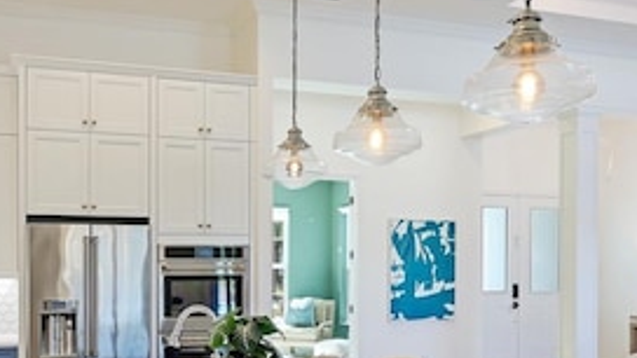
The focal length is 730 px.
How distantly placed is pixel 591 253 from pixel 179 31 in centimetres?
386

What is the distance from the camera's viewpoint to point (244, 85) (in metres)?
5.39

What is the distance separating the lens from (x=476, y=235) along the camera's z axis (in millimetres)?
8551

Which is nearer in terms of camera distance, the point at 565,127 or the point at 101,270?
the point at 101,270

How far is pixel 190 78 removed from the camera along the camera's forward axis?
5.25 meters

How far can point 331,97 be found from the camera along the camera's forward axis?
8.05 metres

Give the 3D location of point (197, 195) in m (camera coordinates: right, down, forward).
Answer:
(-0.87, 0.12, 5.19)

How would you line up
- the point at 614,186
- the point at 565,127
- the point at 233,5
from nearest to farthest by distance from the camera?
the point at 233,5 < the point at 565,127 < the point at 614,186

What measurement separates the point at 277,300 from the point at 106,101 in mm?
5037

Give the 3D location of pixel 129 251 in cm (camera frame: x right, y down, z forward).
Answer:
(-130, 50, 489)

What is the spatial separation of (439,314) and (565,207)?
2330 mm

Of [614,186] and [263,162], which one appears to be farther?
[614,186]

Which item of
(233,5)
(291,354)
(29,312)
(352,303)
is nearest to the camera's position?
(291,354)

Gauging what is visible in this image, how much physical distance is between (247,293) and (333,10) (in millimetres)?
2127

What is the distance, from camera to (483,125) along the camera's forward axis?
27.2 feet

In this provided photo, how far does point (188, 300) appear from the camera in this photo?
502 centimetres

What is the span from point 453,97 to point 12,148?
11.3 feet

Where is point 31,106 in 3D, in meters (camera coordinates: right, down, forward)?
(-1.93, -0.48, 4.82)

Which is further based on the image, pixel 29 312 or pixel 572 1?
pixel 572 1

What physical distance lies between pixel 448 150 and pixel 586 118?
89.4 inches

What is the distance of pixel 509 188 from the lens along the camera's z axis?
369 inches

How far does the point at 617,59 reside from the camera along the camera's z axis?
6685 millimetres

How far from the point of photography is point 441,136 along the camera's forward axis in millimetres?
8605
